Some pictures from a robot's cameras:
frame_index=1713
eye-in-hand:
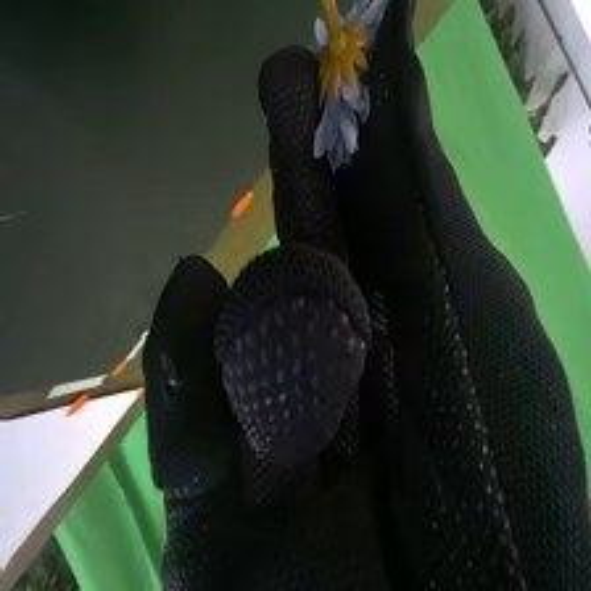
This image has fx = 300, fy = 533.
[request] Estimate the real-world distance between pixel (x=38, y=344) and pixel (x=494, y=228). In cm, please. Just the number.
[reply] 118.5
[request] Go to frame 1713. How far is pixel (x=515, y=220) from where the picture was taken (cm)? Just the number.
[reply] 101.0
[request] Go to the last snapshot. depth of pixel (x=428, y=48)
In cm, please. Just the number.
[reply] 108.1
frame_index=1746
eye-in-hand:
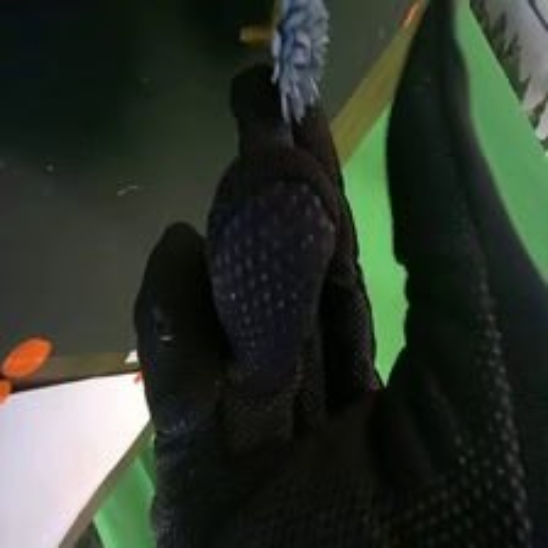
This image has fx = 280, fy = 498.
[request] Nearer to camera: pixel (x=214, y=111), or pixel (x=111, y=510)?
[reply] pixel (x=214, y=111)
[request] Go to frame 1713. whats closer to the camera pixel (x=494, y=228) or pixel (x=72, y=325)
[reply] pixel (x=72, y=325)
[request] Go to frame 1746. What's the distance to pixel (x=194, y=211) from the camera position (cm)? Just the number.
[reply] 14.2
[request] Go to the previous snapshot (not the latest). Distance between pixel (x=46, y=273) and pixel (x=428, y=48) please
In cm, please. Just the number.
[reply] 122.9
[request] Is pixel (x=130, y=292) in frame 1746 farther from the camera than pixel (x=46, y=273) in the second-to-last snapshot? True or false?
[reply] True.
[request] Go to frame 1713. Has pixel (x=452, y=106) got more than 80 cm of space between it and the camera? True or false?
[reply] True.
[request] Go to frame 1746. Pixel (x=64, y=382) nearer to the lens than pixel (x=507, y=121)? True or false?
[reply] True.
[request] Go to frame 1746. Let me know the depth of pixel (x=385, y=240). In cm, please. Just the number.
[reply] 101.9
